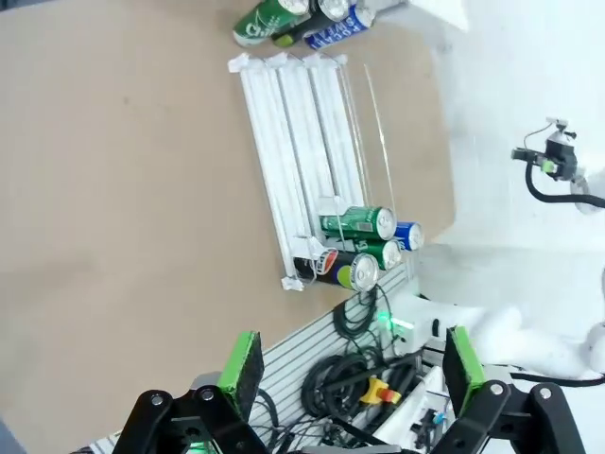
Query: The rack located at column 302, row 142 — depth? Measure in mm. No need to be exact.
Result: 566 mm
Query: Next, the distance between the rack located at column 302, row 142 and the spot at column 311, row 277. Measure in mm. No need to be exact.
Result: 225 mm
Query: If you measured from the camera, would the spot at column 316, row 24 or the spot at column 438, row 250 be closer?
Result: the spot at column 316, row 24
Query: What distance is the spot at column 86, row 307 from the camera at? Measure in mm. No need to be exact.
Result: 361 mm
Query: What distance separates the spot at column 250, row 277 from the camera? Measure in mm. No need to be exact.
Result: 524 mm
